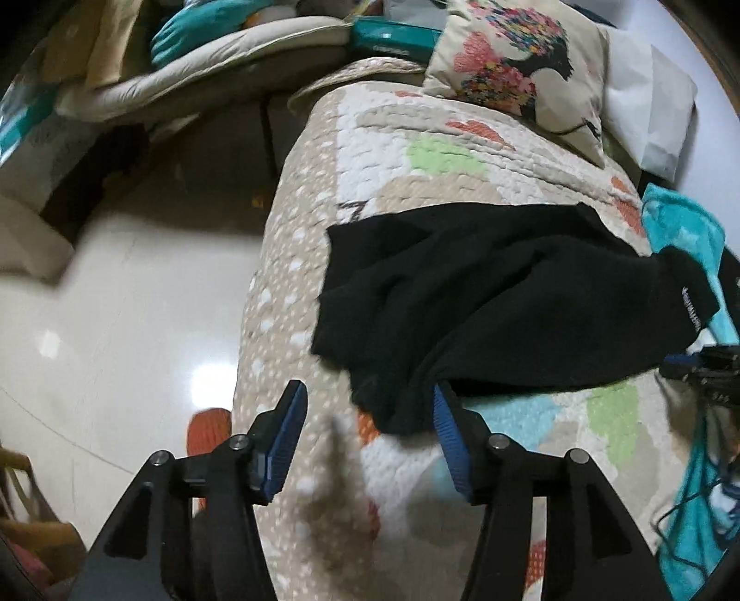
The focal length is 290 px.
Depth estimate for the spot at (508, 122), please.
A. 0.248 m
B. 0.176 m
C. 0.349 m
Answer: C
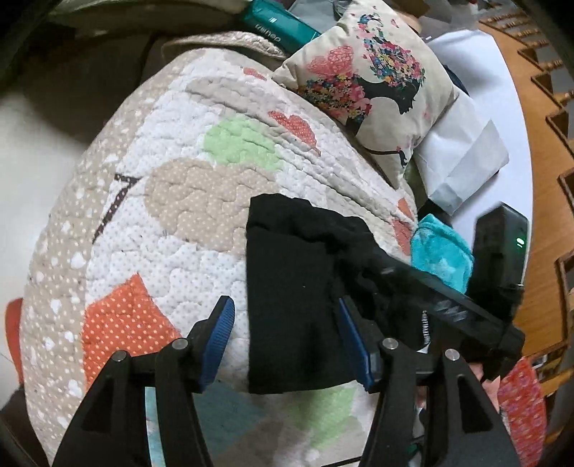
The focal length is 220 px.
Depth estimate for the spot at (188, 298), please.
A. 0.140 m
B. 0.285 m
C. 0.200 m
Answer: A
